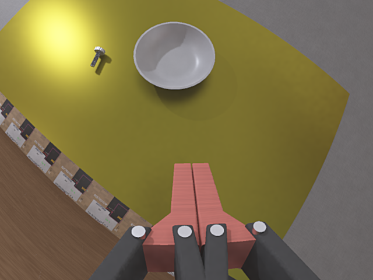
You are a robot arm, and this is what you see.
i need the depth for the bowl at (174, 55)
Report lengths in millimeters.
around 370 millimeters
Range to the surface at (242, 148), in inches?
around 13.8 inches
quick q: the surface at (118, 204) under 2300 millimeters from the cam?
yep
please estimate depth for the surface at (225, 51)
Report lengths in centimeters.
around 38.4 centimeters
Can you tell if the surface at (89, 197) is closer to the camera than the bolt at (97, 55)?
nope
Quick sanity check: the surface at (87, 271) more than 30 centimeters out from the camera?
yep
